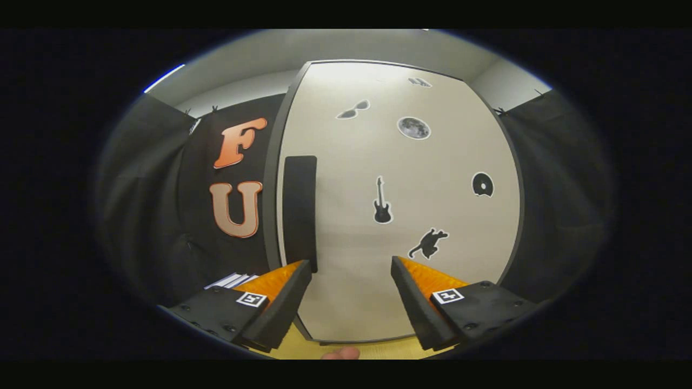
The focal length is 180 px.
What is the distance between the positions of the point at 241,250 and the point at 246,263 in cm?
8.6

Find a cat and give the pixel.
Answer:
(428, 243)

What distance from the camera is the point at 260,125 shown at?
76.9 cm

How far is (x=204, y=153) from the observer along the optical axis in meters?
0.746

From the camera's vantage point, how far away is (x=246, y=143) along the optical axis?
76.4 centimetres

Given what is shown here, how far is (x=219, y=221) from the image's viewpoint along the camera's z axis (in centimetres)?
74.3

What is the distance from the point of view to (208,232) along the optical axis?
74.1cm

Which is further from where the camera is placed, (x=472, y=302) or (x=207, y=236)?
(x=207, y=236)

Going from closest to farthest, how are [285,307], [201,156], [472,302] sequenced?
[472,302] → [285,307] → [201,156]

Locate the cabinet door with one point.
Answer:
(399, 216)

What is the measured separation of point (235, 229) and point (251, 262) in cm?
20.6

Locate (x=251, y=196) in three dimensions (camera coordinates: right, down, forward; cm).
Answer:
(-47.0, -2.9, 75.6)

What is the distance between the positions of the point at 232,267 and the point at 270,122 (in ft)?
2.998

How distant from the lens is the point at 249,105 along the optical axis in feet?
2.573

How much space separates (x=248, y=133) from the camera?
76.1 centimetres

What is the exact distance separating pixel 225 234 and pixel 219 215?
0.118 meters

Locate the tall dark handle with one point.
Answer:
(300, 208)

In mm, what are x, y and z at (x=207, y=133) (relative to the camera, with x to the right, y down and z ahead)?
(-882, -486, 756)

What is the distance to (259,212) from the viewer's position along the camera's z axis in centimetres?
75.7

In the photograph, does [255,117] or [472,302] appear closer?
[472,302]
